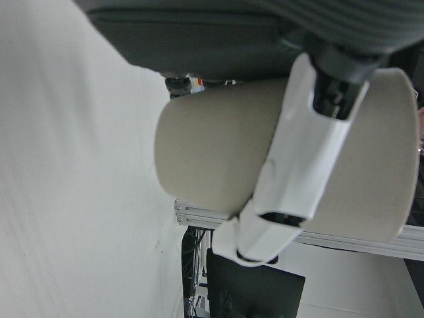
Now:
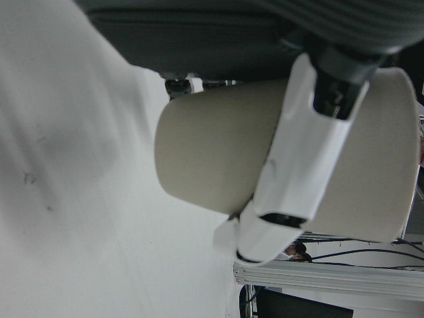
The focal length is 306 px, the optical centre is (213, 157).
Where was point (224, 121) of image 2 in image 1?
moved
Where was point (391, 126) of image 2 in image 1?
moved
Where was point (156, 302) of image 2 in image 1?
out of view
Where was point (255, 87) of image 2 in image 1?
moved
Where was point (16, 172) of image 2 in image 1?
out of view
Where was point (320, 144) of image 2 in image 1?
moved
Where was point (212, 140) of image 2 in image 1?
moved
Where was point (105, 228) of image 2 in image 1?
out of view
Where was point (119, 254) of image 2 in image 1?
out of view
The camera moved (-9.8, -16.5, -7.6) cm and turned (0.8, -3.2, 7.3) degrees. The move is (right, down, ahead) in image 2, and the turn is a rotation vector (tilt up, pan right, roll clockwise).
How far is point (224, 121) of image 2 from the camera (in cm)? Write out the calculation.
In image 1: it moved, so can't triangulate
Estimated depth ~ 11.0 cm
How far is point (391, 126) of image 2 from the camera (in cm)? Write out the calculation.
In image 1: it moved, so can't triangulate
Estimated depth ~ 9.3 cm
